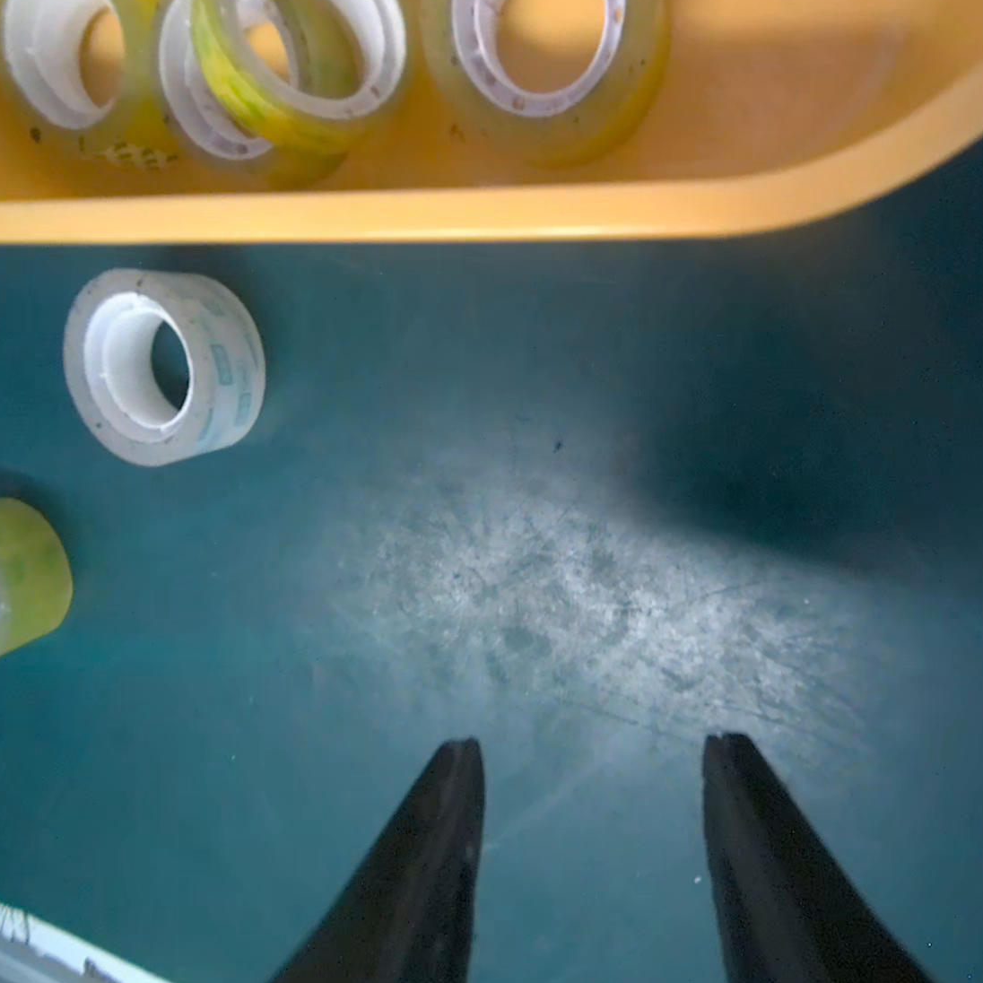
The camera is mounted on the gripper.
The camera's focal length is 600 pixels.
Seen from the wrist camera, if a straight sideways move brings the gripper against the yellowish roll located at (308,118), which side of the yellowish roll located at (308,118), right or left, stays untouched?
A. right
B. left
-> B.
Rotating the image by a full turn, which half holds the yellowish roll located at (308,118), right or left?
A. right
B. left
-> B.
